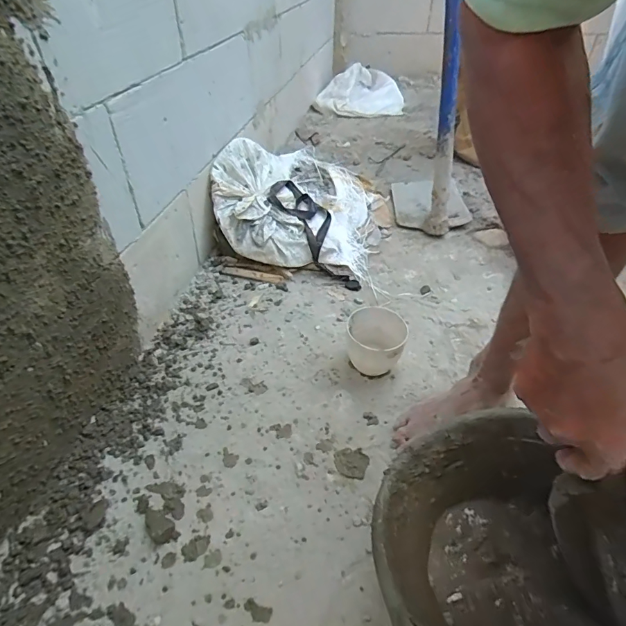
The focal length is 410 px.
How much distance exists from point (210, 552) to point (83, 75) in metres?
0.606

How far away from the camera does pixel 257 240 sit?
869 millimetres

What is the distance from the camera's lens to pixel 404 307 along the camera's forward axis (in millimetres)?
823

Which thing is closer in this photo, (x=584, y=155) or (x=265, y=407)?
(x=584, y=155)

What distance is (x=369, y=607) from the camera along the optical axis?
0.475 metres

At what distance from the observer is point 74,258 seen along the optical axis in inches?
20.23

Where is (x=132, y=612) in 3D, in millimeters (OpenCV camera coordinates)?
(-200, 326, 462)

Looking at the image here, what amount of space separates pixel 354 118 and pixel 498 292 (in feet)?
4.002

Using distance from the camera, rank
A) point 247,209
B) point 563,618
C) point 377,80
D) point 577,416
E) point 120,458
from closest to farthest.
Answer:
point 577,416 → point 563,618 → point 120,458 → point 247,209 → point 377,80

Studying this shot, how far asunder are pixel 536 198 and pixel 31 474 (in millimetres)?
625

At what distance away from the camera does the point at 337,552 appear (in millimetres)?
515

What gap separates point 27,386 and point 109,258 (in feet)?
0.677

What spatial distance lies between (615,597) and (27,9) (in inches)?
30.67

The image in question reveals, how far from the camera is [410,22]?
211.3cm

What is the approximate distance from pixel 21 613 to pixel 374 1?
2.635 metres

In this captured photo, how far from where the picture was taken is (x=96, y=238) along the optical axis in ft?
1.808

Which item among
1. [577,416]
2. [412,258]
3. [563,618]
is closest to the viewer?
[577,416]

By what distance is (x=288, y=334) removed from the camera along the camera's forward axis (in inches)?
30.68

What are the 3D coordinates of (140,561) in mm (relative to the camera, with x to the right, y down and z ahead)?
(-207, 294, 498)

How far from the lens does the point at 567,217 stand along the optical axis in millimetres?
266

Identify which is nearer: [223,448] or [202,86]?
[223,448]

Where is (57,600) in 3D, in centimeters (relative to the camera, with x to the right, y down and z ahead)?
(-28.7, 31.8, 46.3)
